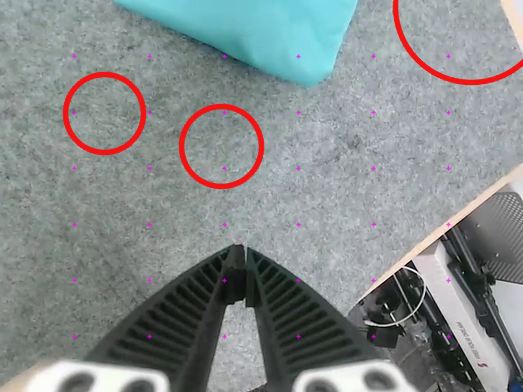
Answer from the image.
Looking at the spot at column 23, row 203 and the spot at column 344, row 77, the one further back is the spot at column 344, row 77.
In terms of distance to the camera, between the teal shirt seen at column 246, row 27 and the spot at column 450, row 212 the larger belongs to the spot at column 450, row 212.
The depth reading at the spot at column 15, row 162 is 22 cm.
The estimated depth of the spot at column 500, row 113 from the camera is 33 cm.
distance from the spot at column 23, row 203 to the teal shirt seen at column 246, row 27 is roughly 18 cm
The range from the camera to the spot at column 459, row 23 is 32 cm.
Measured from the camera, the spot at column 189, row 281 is 11 cm away.
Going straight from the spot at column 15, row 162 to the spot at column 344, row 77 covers 23 cm.
